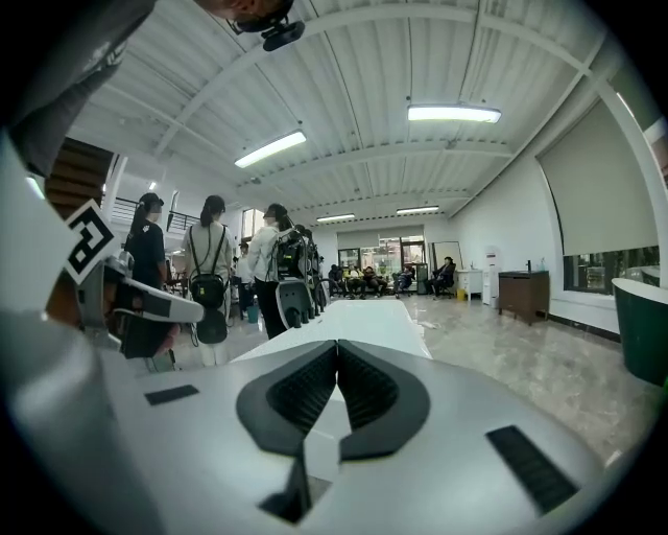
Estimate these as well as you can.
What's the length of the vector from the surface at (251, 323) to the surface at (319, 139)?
It's about 342 cm.
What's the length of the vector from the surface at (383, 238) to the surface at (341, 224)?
It's about 142 cm.
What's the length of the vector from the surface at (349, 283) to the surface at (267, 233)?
It's about 392 cm.
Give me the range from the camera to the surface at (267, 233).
Its depth is about 122 cm.
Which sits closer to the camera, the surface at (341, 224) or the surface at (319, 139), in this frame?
Pretty sure it's the surface at (319, 139).
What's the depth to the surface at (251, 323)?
The depth is 271 cm.
